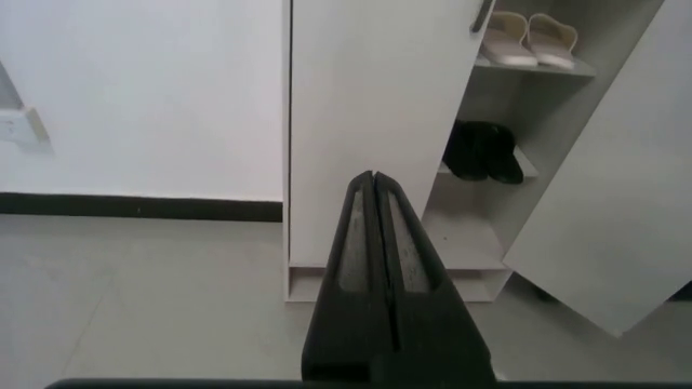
Looking through the camera, the surface at (597, 35) is about 0.600 m away.
The range from the camera to the surface at (65, 112) is 0.791 m.
Seen from the camera, the surface at (114, 175) lies at a depth of 0.900 m.
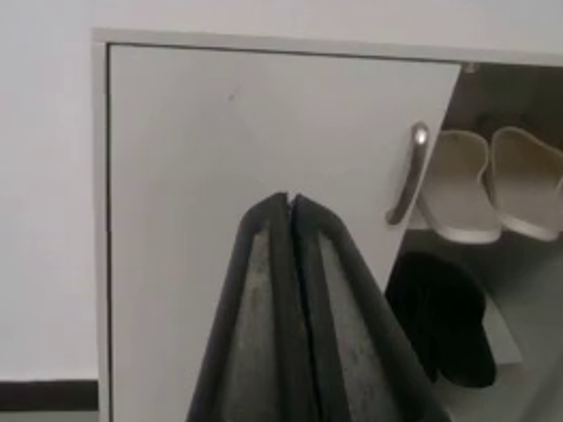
Looking through the camera, the surface at (266, 50) is about 0.481 m away.
The range from the camera to the surface at (63, 264) is 0.945 m.
Seen from the camera, the surface at (536, 408) lies at a depth of 0.865 m.
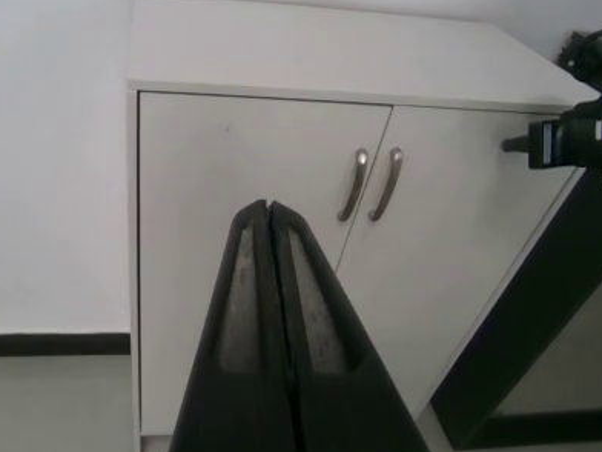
Looking through the camera, the surface at (31, 285) is about 0.931 m away.
The range from the camera to the surface at (34, 326) is 1.004 m.
Seen from the camera, the surface at (74, 51) lies at a depth of 0.691 m.
